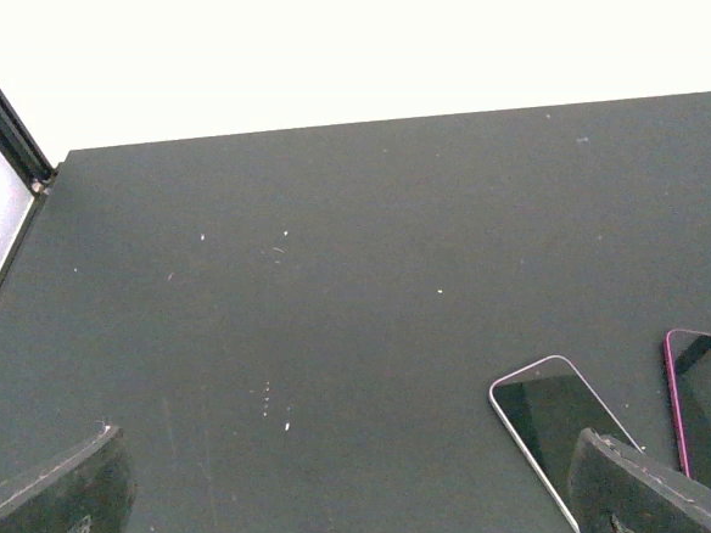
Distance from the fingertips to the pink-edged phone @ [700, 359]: three hundred ninety-one millimetres.
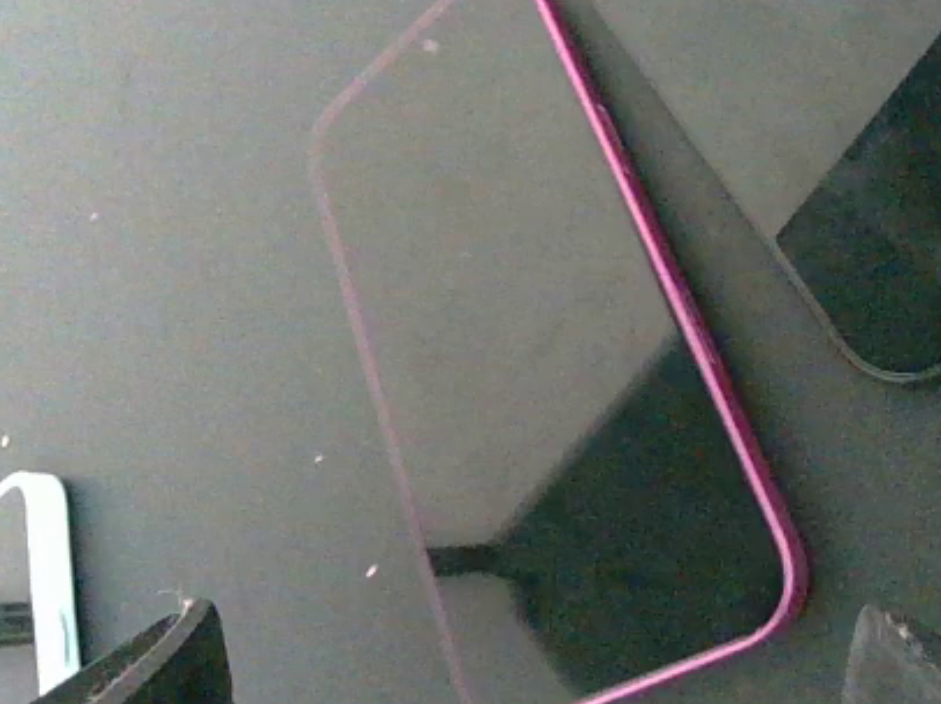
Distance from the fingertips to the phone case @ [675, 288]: eighty-one millimetres.
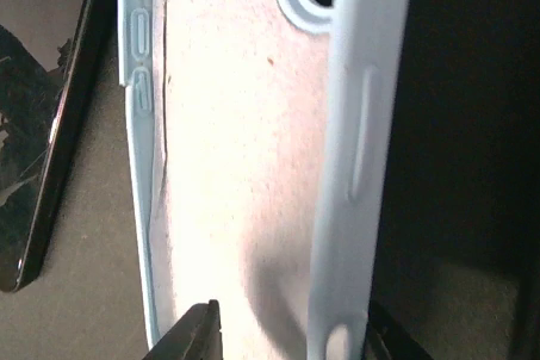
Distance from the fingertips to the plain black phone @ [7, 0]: one hundred sixteen millimetres.
